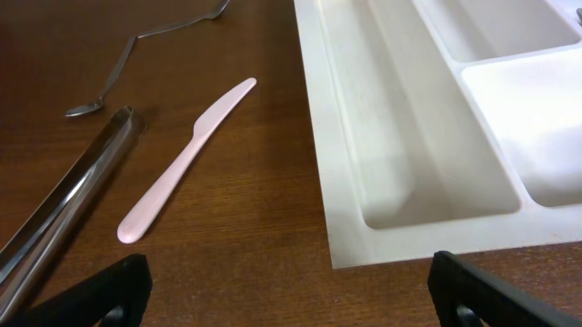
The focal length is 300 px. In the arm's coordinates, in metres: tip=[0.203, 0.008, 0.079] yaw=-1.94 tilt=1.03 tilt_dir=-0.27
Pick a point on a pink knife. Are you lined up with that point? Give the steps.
Pink knife: at (140, 217)
Where the gripper would land if lowered straight down: (315, 305)
Error right in the image ≈ -0.128 m
Error up in the image ≈ 0.059 m
Image right, in the arm's axes = (cos(yaw), sin(yaw)) = (cos(-1.94), sin(-1.94)) = (-0.361, -0.933)
Image up, in the arm's axes = (-sin(yaw), cos(yaw)) = (0.933, -0.361)
Move = error right * image right + error up * image up = -0.128 * (-0.361, -0.933) + 0.059 * (0.933, -0.361) = (0.101, 0.098) m
Target = tip + move = (0.203, 0.008) + (0.101, 0.098) = (0.304, 0.106) m
Distance to move = sqrt(0.101^2 + 0.098^2) = 0.141 m
Lined up (within 0.02 m)? 0.141 >= 0.02, so no
